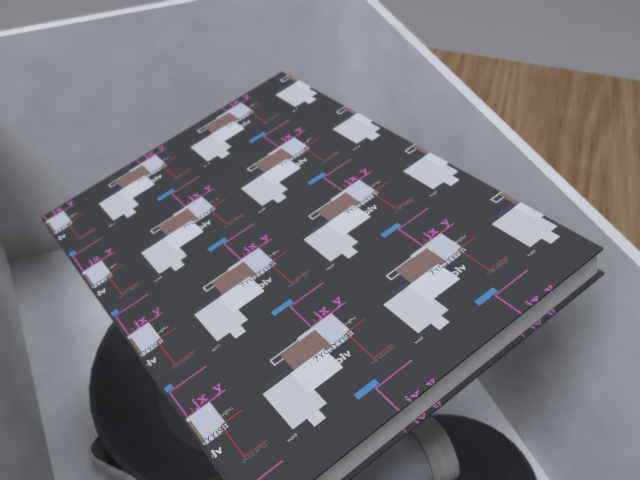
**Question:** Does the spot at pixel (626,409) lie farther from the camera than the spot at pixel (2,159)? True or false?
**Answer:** false

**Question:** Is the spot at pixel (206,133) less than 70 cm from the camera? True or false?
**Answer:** true

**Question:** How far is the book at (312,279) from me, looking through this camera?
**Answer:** ~30.9 cm

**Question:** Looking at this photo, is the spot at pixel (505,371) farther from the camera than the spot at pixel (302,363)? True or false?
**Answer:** true

